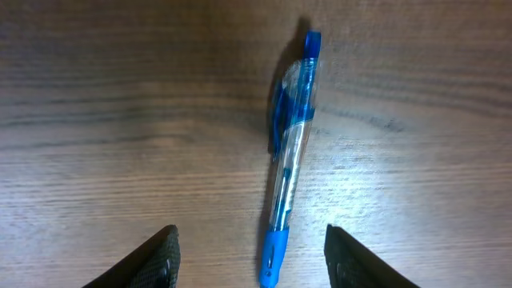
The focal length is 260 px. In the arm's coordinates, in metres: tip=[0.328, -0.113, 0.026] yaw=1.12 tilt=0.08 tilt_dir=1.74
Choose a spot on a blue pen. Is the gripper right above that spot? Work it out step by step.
Blue pen: at (294, 97)
Spot straight below the gripper: (248, 187)
Gap right in the picture ≈ 0.018 m
Gap up in the picture ≈ 0.046 m
Picture right, in the arm's axes = (cos(yaw), sin(yaw)) = (cos(1.12), sin(1.12)) = (0.436, 0.900)
Picture up, in the arm's axes = (-sin(yaw), cos(yaw)) = (-0.900, 0.436)
Move = gap right * picture right + gap up * picture up = 0.018 * (0.436, 0.900) + 0.046 * (-0.900, 0.436) = (-0.034, 0.036) m
Target = tip + move = (0.328, -0.113) + (-0.034, 0.036) = (0.294, -0.077) m
Distance to move = sqrt((-0.034)^2 + 0.036^2) = 0.050 m
Lined up (within 0.02 m)? 0.050 >= 0.02, so no
